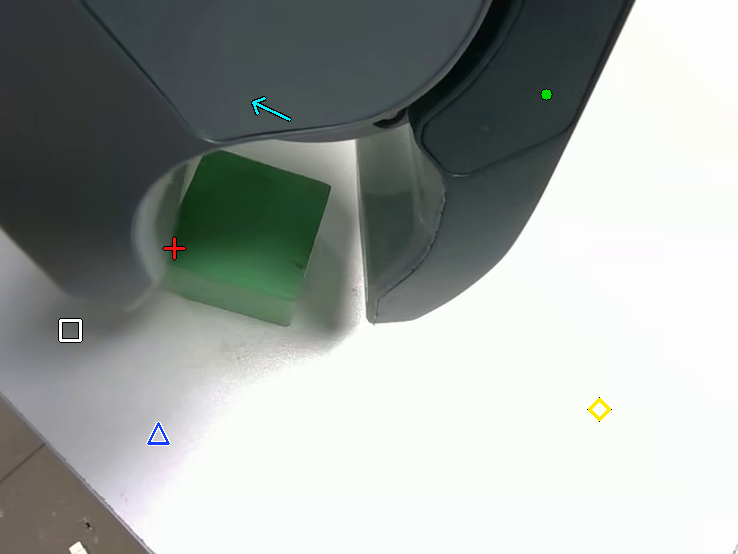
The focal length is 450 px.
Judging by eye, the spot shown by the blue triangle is 5.7 inches from the camera.
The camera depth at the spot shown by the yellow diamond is 7.1 inches.
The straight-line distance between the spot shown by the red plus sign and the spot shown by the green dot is 3.9 inches.
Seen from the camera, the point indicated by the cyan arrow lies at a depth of 2.3 inches.
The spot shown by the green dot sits 2.6 inches from the camera.
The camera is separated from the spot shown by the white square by 5.8 inches.
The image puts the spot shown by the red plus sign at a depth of 4.8 inches.
